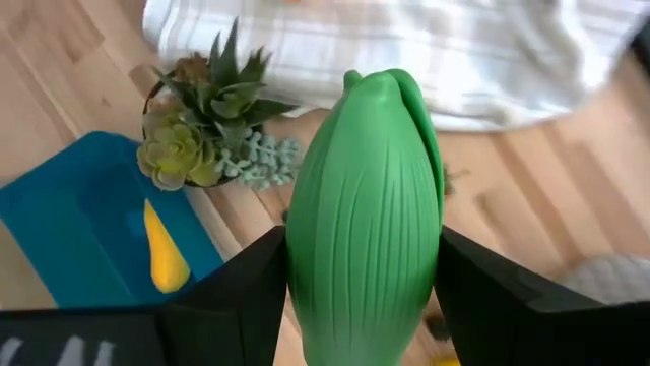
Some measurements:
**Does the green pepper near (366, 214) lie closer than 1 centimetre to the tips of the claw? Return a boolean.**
false

